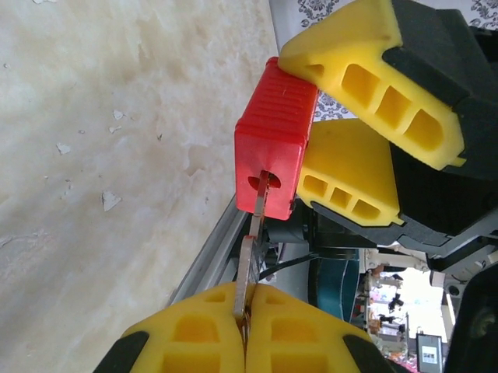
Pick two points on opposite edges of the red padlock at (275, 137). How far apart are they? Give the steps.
Real size ≈ 2.1 cm
Endpoints: (235, 128), (306, 145)
Apparent size = √((306 − 235)² + (145 − 128)²) = 73 px
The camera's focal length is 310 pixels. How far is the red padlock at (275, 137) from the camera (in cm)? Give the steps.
Distance = focal length × real size / apparent size = 310 × 2.1 / 73 = 8.9 cm
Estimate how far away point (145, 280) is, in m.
0.222
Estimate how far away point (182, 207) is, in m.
0.268
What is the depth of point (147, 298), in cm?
22.3
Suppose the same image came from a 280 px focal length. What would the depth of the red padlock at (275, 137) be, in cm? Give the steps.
Distance = focal length × real size / apparent size = 280 × 2.1 / 73 = 8.1 cm
